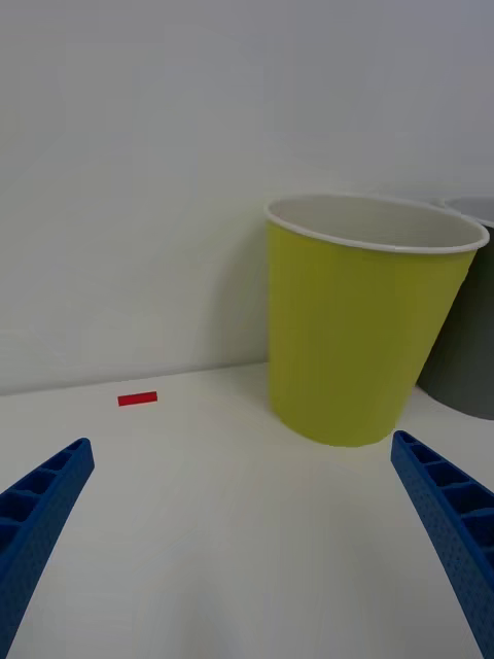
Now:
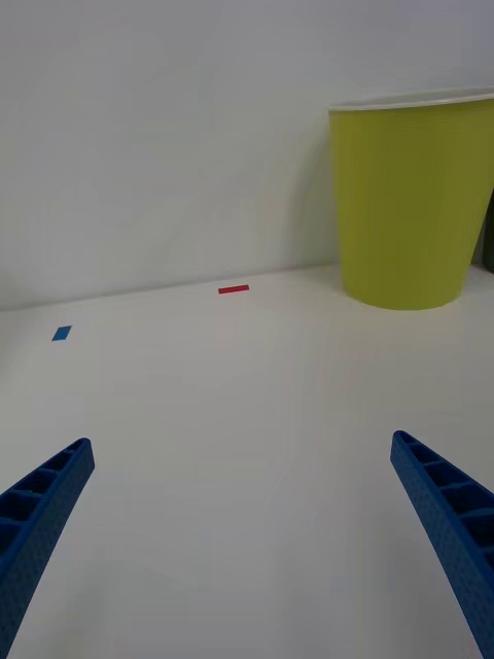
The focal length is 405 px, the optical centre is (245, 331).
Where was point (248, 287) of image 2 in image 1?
[156, 397]
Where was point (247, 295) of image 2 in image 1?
[155, 407]
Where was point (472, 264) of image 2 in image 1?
hidden
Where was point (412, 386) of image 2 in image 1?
[363, 595]
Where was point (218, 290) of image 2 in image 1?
[118, 399]
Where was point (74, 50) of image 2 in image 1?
out of view
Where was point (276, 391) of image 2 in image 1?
[193, 614]
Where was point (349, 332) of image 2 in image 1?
[281, 485]
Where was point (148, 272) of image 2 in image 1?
[22, 372]
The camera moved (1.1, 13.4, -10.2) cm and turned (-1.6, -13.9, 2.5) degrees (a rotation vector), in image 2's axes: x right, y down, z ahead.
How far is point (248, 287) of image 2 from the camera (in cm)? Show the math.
Match in image 1: (156, 397)
Lens distortion: small
Corrected for the turn = (156, 397) rotated by (1.6, 13.9, -2.5) degrees = (258, 386)
Parallax in y = 386 - 287 = 99 px
Pixels from centre = 386 - 331 = 55 px
Depth = (focal length × move down - pixels from centre × move ahead) / parallax = (405 × 13.4 - 55 × (-10.2)) / 99 = (5427 - (-561)) / 99 = 5988 / 99 = 60.5 cm
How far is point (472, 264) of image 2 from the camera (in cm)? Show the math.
Match in image 1: hidden, so can't triangulate
Depth ≈ 60.1 cm
